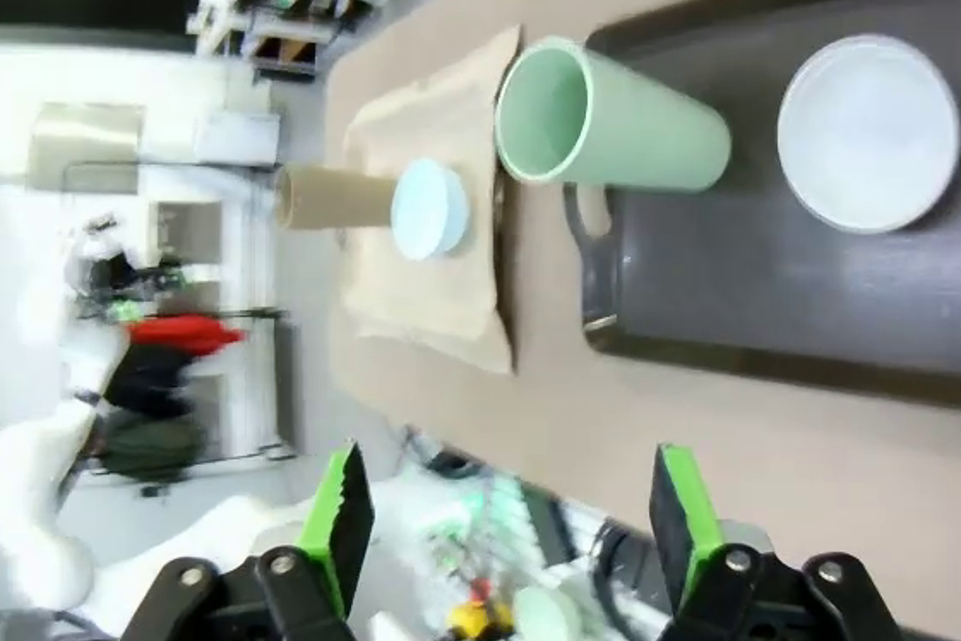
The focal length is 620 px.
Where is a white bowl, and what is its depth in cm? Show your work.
Pixel: (430, 211)
Edge pixels: (429, 160), (429, 257)
Span in the image = 257 - 160 = 97 px
Actual span: about 10.8 cm
Depth = focal length * actual span / span in the image = 620 * 10.8 / 97 = 69.0 cm
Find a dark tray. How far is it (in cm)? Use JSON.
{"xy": [727, 280], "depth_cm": 44.6}
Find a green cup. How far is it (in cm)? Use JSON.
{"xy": [593, 143], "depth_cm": 34.0}
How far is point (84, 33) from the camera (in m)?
3.11
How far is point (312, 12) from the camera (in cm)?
272.3
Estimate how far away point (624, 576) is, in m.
0.71
